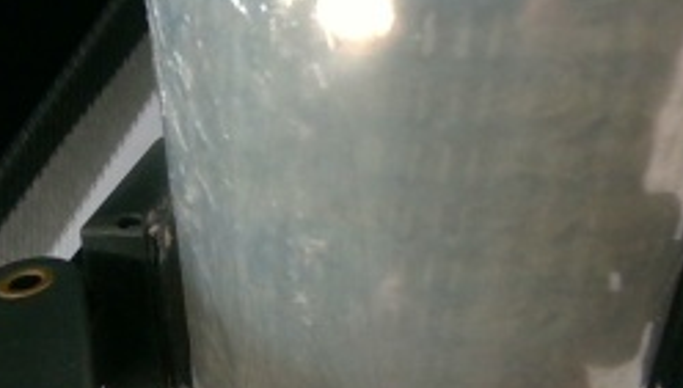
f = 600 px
How far back from the lens is the roll located at (417, 86)?
49 millimeters.
Could you estimate how far the spot at pixel (271, 260) is from the camera?
62 millimeters.
Could you estimate how far the spot at pixel (307, 353) is from the camera?
66 millimeters.
distance from camera to the spot at pixel (163, 326)?
76 millimeters.
